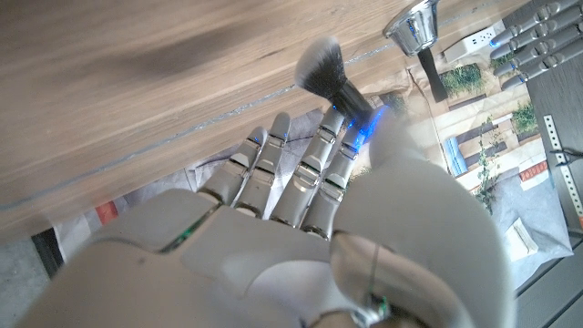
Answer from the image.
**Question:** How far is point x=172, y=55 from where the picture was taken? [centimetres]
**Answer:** roughly 15.8 cm

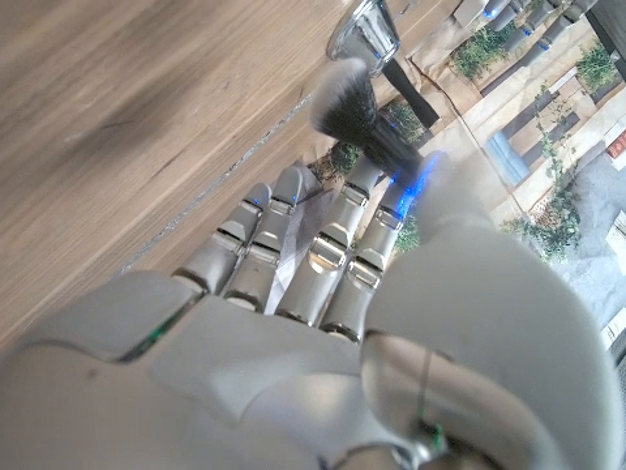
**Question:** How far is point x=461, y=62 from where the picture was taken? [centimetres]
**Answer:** roughly 72.3 cm

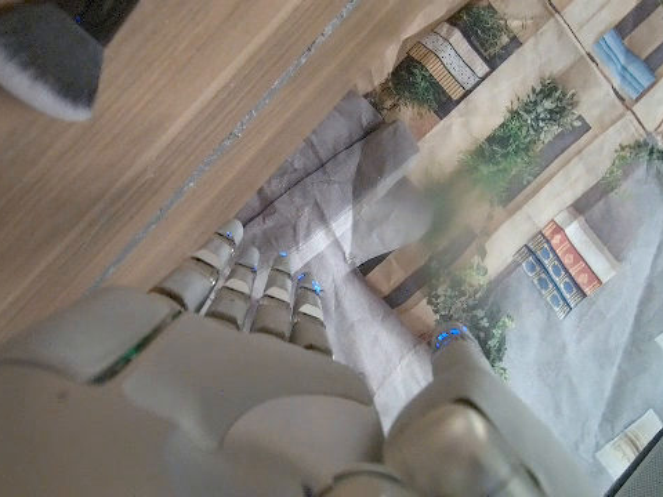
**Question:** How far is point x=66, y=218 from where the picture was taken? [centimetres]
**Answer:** roughly 16.8 cm

